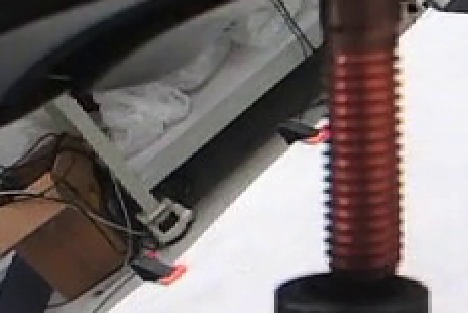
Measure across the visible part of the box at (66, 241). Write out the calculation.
Real span ≈ 36.1 cm
Endpoints: (20, 166), (93, 285)
Apparent span = √((93 - 20)² + (285 - 166)²) = 140 px
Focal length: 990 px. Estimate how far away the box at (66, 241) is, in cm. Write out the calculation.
Depth = focal length × real span / apparent span = 990 × 36.1 / 140 = 255.3 cm
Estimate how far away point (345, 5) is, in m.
0.112
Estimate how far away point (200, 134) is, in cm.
255.2
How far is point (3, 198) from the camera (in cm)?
244.5
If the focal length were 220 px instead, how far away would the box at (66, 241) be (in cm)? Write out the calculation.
Depth = focal length × real span / apparent span = 220 × 36.1 / 140 = 56.7 cm
